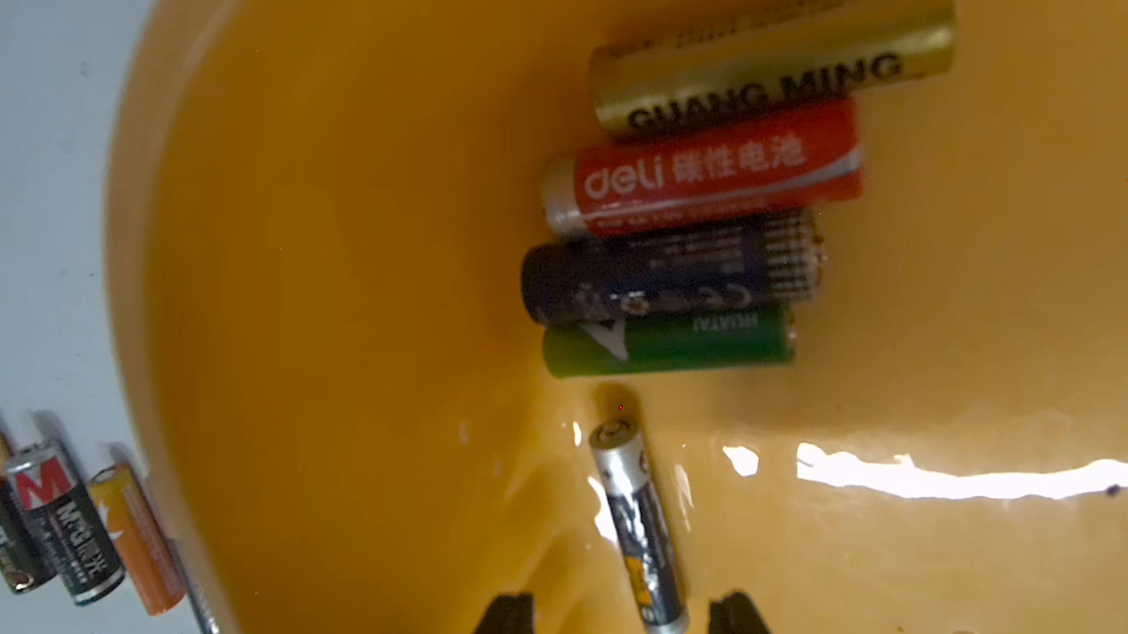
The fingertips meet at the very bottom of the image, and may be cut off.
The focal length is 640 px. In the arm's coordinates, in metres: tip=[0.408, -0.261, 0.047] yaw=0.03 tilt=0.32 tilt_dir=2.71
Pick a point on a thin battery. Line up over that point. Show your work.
Thin battery: pixel (660, 344)
Spot straight below the gripper: (672, 482)
Error right in the image ≈ 0.000 m
Error up in the image ≈ 0.034 m
Image right, in the arm's axes = (cos(yaw), sin(yaw)) = (cos(0.03), sin(0.03)) = (1.000, 0.030)
Image up, in the arm's axes = (-sin(yaw), cos(yaw)) = (-0.030, 1.000)
Move = error right × image right + error up × image up = 0.000 × (1.000, 0.030) + 0.034 × (-0.030, 1.000) = (-0.001, 0.034) m
Goal = tip + move = (0.408, -0.261) + (-0.001, 0.034) = (0.407, -0.227) m
Length of the move = √((-0.001)² + 0.034²) = 0.034 m
Already lined up (within 0.02 m)? 0.034 ≥ 0.02, so no
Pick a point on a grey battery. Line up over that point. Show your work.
Grey battery: pixel (616, 442)
Spot straight below the gripper: (672, 482)
Error right in the image ≈ -0.010 m
Error up in the image ≈ 0.010 m
Image right, in the arm's axes = (cos(yaw), sin(yaw)) = (cos(0.03), sin(0.03)) = (1.000, 0.030)
Image up, in the arm's axes = (-sin(yaw), cos(yaw)) = (-0.030, 1.000)
Move = error right × image right + error up × image up = -0.010 × (1.000, 0.030) + 0.010 × (-0.030, 1.000) = (-0.010, 0.010) m
Goal = tip + move = (0.408, -0.261) + (-0.010, 0.010) = (0.398, -0.251) m
Length of the move = √((-0.010)² + 0.010²) = 0.014 m
Already lined up (within 0.02 m)? 0.014 < 0.02, so yes
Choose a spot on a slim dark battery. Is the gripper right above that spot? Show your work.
Slim dark battery: pixel (48, 489)
Spot straight below the gripper: (672, 482)
Error right in the image ≈ -0.188 m
Error up in the image ≈ -0.042 m
Image right, in the arm's axes = (cos(yaw), sin(yaw)) = (cos(0.03), sin(0.03)) = (1.000, 0.030)
Image up, in the arm's axes = (-sin(yaw), cos(yaw)) = (-0.030, 1.000)
Move = error right × image right + error up × image up = -0.188 × (1.000, 0.030) + (-0.042) × (-0.030, 1.000) = (-0.187, -0.048) m
Goal = tip + move = (0.408, -0.261) + (-0.187, -0.048) = (0.221, -0.309) m
Length of the move = √((-0.187)² + (-0.048)²) = 0.193 m
Lined up (within 0.02 m)? 0.193 ≥ 0.02, so no
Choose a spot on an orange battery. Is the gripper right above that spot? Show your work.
Orange battery: pixel (130, 524)
Spot straight below the gripper: (672, 482)
Error right in the image ≈ -0.160 m
Error up in the image ≈ -0.048 m
Image right, in the arm's axes = (cos(yaw), sin(yaw)) = (cos(0.03), sin(0.03)) = (1.000, 0.030)
Image up, in the arm's axes = (-sin(yaw), cos(yaw)) = (-0.030, 1.000)
Move = error right × image right + error up × image up = -0.160 × (1.000, 0.030) + (-0.048) × (-0.030, 1.000) = (-0.159, -0.053) m
Goal = tip + move = (0.408, -0.261) + (-0.159, -0.053) = (0.249, -0.314) m
Length of the move = √((-0.159)² + (-0.053)²) = 0.168 m
Lined up (within 0.02 m)? 0.168 ≥ 0.02, so no
